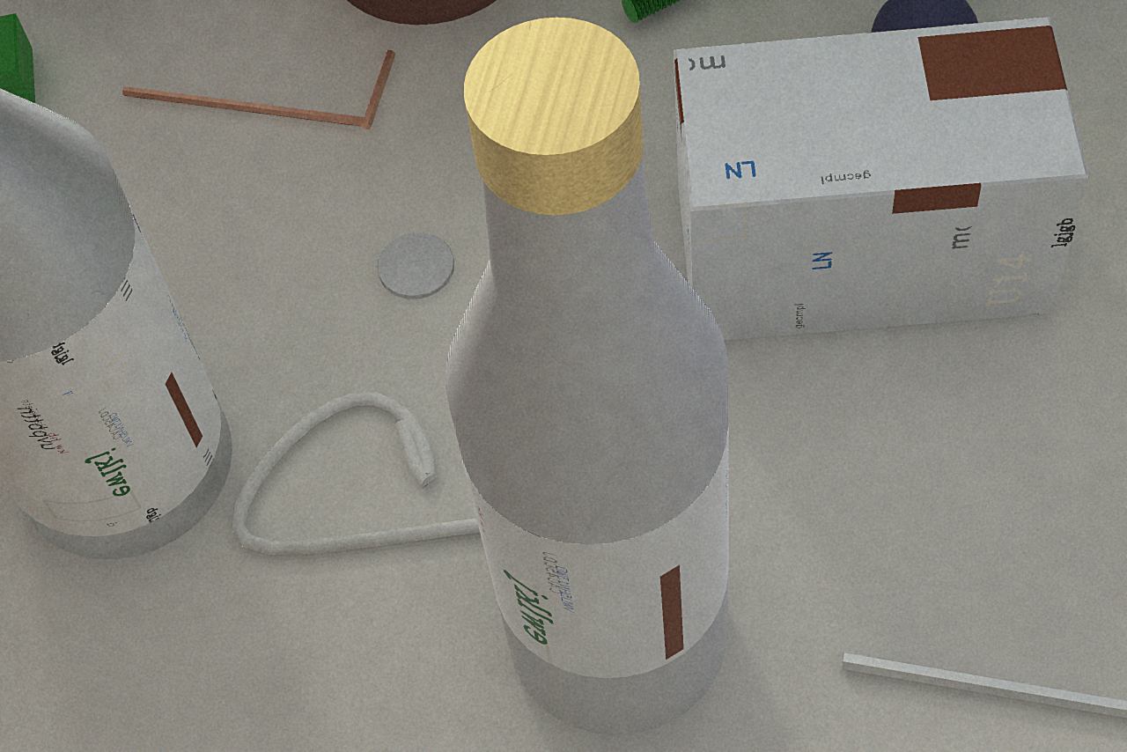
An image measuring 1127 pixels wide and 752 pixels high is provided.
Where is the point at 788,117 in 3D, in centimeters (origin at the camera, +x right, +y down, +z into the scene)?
(6.2, -7.1, 52.1)

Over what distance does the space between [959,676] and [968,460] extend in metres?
0.068

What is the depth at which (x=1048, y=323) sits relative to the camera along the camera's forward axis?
56.0 cm

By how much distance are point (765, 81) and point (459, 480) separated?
14.3cm

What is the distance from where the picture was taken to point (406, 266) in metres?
0.586

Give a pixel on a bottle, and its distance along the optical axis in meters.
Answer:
(589, 394), 0.370 meters

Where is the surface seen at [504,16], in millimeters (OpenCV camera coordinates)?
(-20, -121, 638)

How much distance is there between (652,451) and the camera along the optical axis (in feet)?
1.258

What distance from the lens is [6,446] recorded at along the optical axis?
48.8 centimetres

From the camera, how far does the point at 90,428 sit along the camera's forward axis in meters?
0.484

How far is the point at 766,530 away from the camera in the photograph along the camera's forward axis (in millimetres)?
532

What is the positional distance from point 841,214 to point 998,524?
98 mm

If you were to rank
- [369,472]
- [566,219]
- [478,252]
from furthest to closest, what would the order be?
[478,252] > [369,472] > [566,219]

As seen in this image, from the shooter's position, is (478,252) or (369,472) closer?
(369,472)

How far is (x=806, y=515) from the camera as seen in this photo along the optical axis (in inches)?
21.02

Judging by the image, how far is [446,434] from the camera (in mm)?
556

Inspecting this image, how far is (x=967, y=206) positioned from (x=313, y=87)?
22.9 cm

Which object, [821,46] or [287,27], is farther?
[287,27]
